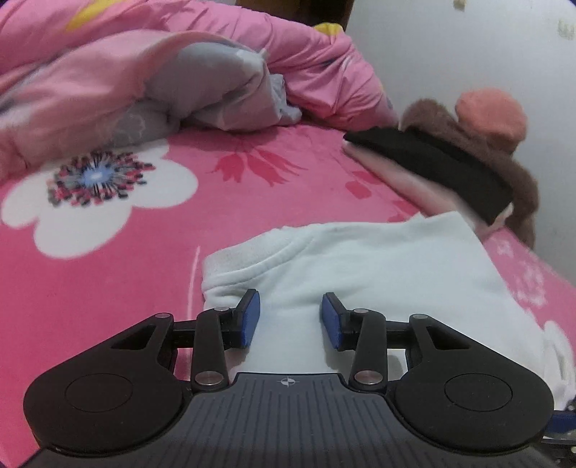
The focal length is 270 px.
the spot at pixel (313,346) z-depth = 13.2 cm.
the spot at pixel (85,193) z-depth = 21.3 cm.
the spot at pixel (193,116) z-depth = 35.8 cm.
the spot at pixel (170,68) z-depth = 26.3 cm.
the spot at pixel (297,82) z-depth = 50.3 cm.
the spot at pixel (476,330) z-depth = 14.3 cm.
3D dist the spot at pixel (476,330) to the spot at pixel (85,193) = 35.6 cm.
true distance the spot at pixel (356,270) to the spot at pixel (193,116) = 33.4 cm.
